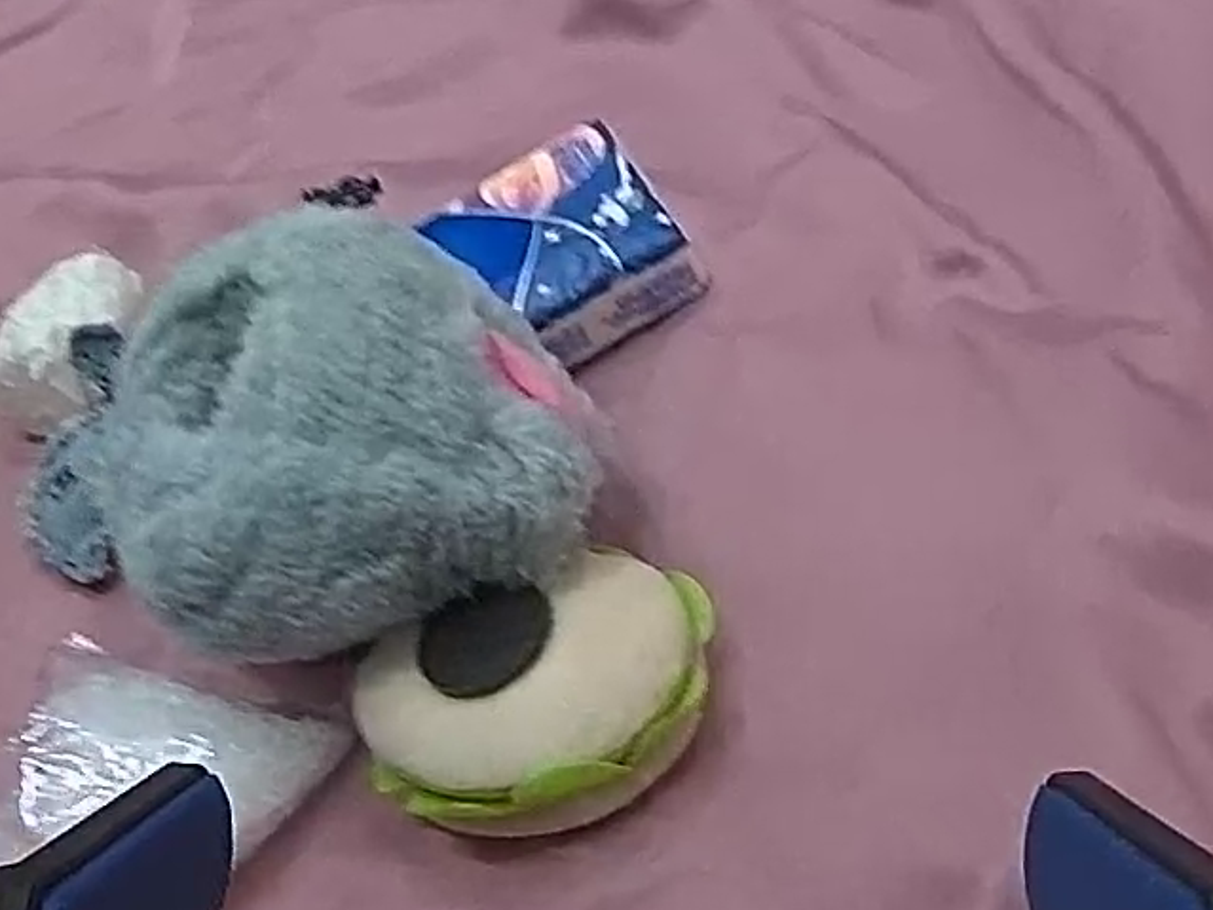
- If the robot picked up the burger plush, which way would it have to carry it in the image to reach the colourful packet, down or up?
- up
- Based on the photo, is the burger plush narrow enough to grip with fingers that open to 2.2 cm?
- nope
